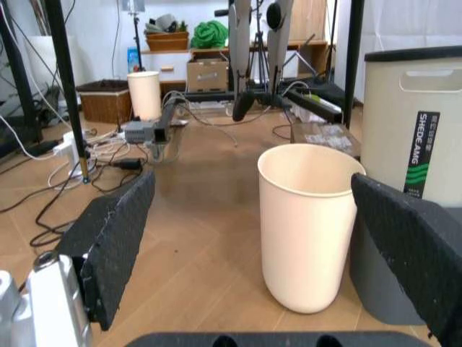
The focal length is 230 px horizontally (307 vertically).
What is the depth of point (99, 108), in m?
1.872
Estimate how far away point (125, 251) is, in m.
0.090
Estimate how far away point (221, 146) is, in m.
1.430
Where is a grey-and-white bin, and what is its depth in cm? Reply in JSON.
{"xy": [414, 181], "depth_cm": 41.6}
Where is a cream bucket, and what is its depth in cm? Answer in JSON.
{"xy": [306, 225], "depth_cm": 45.1}
